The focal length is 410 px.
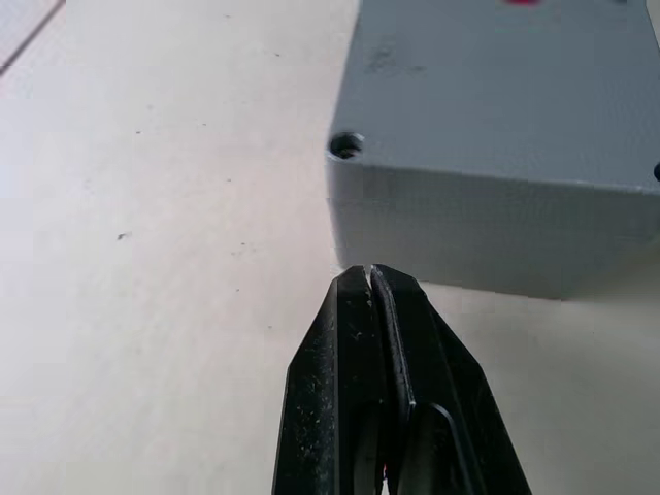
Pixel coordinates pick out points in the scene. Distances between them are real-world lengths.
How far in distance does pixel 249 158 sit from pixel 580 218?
4.61 inches

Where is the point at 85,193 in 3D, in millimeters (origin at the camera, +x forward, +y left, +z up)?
(158, 95, 21)

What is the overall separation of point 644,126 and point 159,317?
140mm

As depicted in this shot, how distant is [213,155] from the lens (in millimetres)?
163

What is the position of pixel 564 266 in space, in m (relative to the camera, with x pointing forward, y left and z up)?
(0.108, -0.063, -0.005)

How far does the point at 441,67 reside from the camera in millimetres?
100

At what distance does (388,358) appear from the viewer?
0.067 meters

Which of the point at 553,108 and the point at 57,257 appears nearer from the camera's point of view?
the point at 553,108

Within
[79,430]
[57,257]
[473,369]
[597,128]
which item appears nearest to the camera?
[473,369]

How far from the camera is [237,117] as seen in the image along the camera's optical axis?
6.80 inches

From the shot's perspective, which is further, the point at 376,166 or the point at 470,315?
the point at 470,315

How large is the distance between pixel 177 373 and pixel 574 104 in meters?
0.128

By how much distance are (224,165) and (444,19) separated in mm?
94

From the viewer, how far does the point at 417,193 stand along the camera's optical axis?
0.308 feet

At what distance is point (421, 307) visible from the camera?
7.5 cm

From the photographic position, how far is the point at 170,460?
11.2 cm

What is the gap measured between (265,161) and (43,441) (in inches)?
4.53

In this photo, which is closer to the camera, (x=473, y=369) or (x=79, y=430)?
(x=473, y=369)

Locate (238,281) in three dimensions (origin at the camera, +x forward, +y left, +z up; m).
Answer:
(0.137, 0.030, -0.012)

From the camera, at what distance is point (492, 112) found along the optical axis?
0.301 ft

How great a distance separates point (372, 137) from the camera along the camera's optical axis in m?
0.092

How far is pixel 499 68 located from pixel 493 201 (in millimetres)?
34

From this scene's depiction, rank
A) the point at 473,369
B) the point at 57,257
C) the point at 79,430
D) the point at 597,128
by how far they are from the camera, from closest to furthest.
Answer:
the point at 473,369 → the point at 597,128 → the point at 79,430 → the point at 57,257
